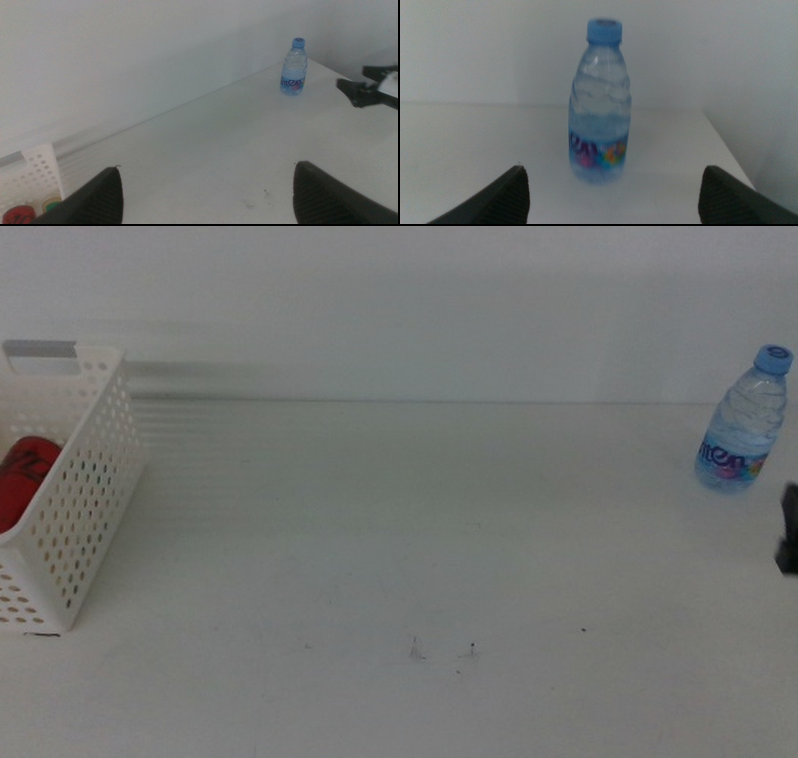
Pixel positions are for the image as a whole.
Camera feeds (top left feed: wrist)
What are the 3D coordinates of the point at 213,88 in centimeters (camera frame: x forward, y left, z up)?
(87.7, -4.3, 7.2)

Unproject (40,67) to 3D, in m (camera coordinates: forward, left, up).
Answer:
(0.577, 0.323, 0.089)

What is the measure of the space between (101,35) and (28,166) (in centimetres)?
29.9

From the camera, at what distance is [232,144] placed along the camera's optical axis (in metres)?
0.682

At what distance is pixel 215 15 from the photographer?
28.78 inches

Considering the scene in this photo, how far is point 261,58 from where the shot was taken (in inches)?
36.11

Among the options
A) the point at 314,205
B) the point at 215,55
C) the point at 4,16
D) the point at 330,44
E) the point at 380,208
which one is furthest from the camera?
the point at 330,44

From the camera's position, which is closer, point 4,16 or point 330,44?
point 4,16

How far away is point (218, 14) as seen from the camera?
736 mm

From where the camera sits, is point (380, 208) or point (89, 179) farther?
point (89, 179)

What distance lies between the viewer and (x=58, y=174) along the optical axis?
19.78 inches

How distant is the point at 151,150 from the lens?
69.4 centimetres

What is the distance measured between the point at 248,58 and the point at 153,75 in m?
0.322

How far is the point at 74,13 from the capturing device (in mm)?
553

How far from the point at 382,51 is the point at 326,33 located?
0.197 meters

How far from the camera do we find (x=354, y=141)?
0.645m

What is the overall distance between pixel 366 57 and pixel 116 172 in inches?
41.05
